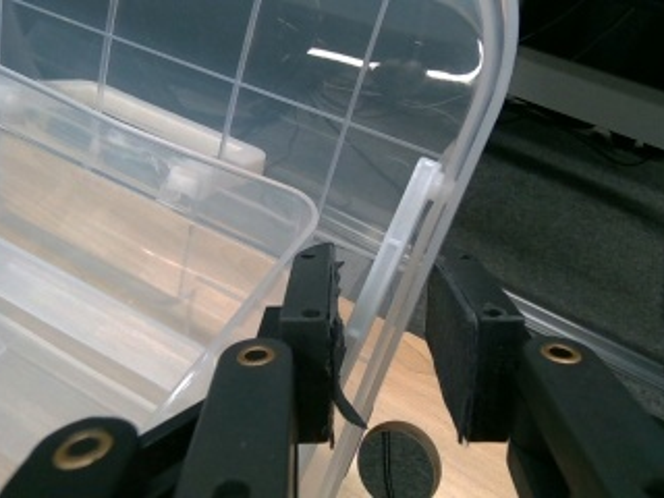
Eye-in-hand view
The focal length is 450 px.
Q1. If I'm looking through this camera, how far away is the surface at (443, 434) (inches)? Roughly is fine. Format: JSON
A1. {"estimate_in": 11}

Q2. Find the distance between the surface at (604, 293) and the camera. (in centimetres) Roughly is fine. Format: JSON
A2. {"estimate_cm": 120}

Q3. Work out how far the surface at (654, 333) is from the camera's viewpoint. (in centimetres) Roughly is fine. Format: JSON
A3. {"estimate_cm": 113}

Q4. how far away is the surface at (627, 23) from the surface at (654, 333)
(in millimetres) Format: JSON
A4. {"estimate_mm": 889}

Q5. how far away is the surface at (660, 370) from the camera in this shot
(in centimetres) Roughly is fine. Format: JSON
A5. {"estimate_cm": 106}

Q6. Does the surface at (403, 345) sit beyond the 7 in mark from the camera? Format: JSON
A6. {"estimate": true}

